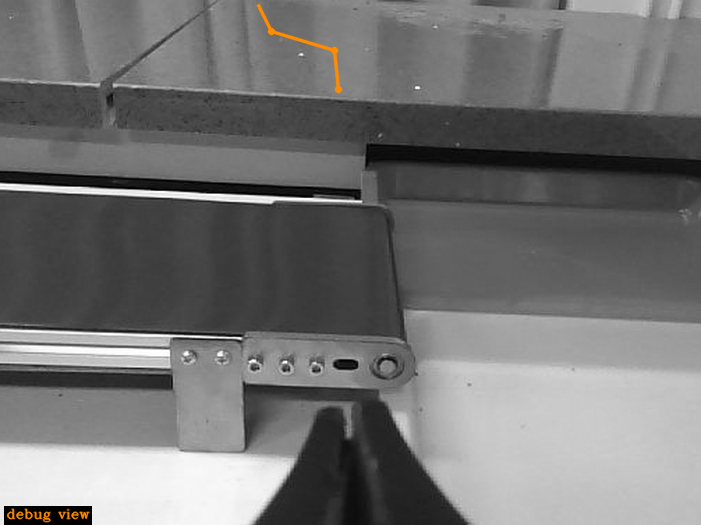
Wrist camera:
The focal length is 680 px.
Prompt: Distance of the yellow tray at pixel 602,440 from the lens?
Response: 36.4 centimeters

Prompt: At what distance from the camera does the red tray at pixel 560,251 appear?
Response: 55.7 centimeters

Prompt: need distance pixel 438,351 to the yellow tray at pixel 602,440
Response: 10.5 centimeters

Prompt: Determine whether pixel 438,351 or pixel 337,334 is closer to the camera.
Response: pixel 337,334

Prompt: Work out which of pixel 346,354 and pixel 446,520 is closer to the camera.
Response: pixel 446,520

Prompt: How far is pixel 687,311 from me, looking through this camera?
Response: 42.0 centimeters

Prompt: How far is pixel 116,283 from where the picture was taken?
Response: 35.3 centimeters

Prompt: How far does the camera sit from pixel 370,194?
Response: 56.7 centimeters

